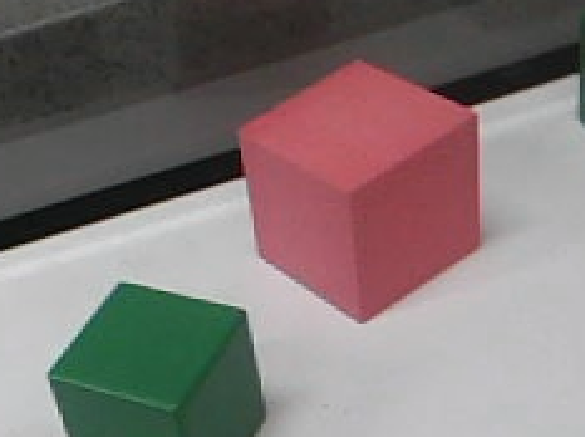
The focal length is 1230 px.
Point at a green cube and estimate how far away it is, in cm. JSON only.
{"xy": [156, 383], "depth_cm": 37.3}
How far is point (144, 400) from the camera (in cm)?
37.0
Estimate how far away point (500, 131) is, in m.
0.506
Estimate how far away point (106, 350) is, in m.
0.389
